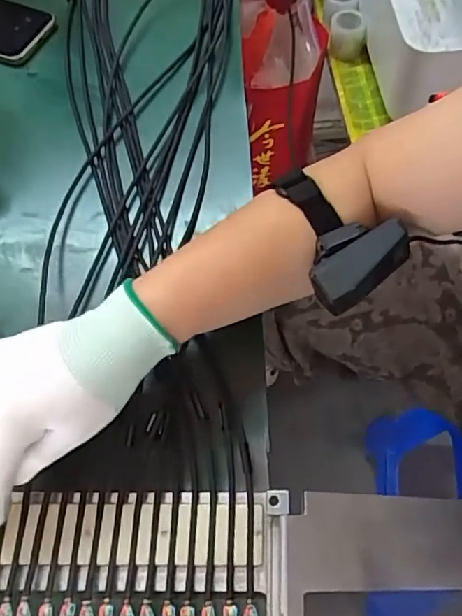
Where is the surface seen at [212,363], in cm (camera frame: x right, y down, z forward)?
(-1.2, 3.9, 38.7)

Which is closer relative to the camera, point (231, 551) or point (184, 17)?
point (231, 551)

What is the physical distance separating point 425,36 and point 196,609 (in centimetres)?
60.1

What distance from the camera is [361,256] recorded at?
1.088 ft

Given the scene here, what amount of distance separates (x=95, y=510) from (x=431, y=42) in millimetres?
572

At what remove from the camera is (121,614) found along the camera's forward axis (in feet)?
1.061

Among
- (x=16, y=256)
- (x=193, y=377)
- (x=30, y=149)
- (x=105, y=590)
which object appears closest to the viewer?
(x=105, y=590)

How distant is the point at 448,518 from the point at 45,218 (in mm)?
394

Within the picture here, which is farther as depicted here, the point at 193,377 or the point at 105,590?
the point at 193,377

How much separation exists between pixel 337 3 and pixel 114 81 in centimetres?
39.9

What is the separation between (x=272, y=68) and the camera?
816 mm

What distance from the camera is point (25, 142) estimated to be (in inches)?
20.22

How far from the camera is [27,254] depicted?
0.448 meters

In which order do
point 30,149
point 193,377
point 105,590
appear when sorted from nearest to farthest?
point 105,590 < point 193,377 < point 30,149

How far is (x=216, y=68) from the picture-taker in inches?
19.76

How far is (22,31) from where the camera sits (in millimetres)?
533

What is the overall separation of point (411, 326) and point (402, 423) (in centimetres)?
57.5

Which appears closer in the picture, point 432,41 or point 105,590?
point 105,590

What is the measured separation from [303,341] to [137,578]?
222mm

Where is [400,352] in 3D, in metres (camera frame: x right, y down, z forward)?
(0.145, 0.038, 0.441)

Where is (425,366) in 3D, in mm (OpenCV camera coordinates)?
(172, 51, 455)

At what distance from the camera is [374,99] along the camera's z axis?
27.91 inches

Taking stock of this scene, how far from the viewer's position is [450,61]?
0.627 meters
